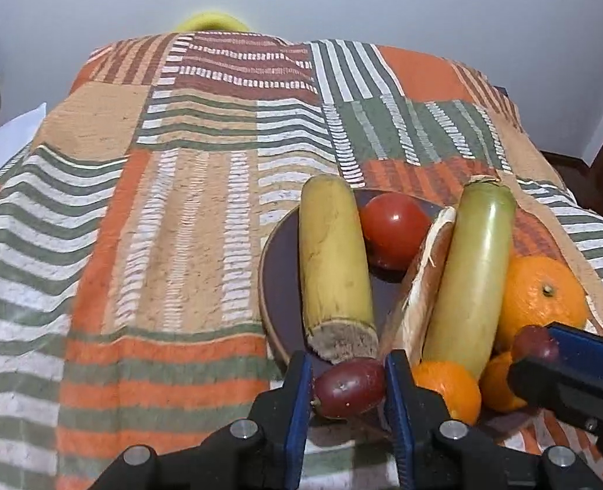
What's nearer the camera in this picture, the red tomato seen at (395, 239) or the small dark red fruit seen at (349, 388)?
The small dark red fruit.
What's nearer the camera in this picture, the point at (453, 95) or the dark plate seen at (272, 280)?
The dark plate seen at (272, 280).
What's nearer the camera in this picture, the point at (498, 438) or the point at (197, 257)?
The point at (498, 438).
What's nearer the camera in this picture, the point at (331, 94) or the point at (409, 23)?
The point at (331, 94).
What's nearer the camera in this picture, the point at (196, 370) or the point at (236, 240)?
The point at (196, 370).
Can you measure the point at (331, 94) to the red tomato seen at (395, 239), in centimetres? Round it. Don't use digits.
Twenty-nine centimetres.
